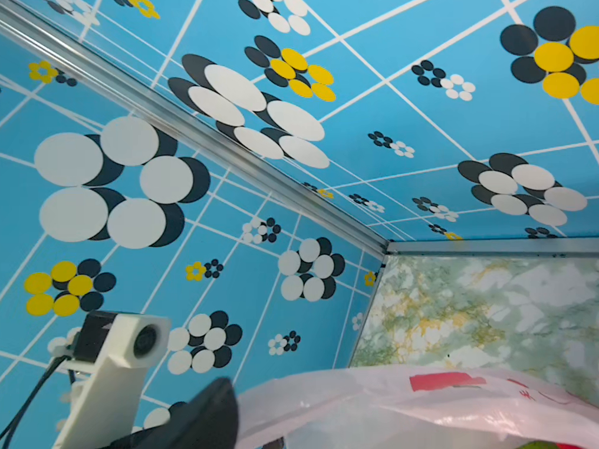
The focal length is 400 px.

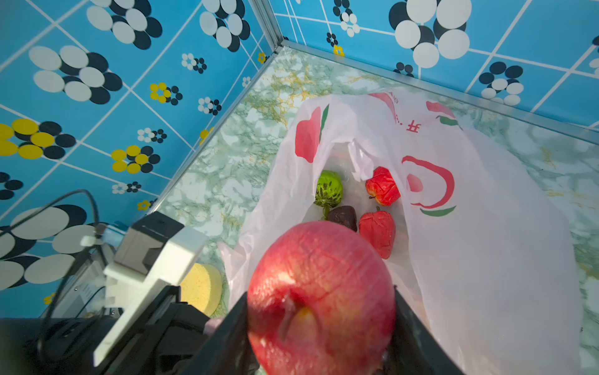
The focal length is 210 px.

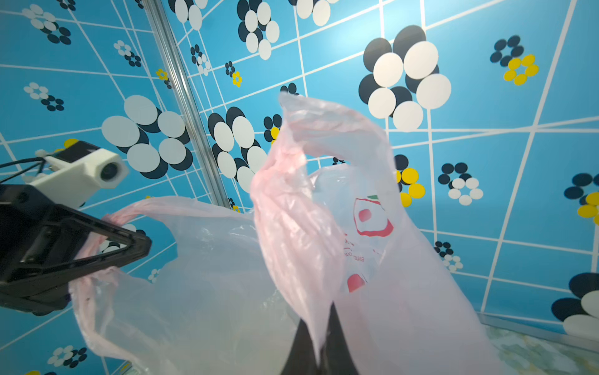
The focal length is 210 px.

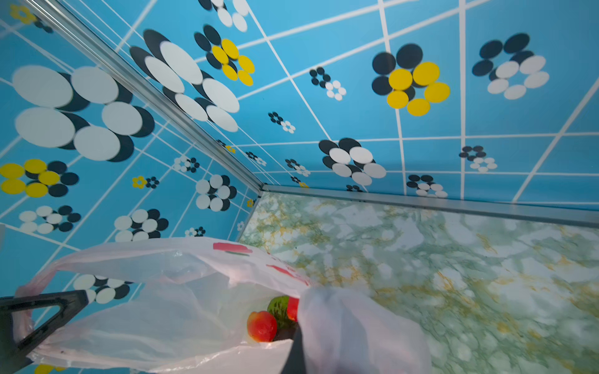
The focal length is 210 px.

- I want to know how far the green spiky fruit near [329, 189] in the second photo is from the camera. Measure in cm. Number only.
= 37.6
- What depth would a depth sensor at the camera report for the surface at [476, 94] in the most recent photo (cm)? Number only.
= 28.4
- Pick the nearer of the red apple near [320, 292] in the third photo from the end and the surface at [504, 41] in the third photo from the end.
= red apple near [320, 292] in the third photo from the end
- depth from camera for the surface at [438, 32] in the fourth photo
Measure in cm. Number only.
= 24.6
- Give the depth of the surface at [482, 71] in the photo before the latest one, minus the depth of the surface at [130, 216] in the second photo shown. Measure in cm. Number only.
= -25.3
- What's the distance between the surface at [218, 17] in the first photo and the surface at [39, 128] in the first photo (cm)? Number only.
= 37.7
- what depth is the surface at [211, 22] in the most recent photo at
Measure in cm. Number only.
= 34.7
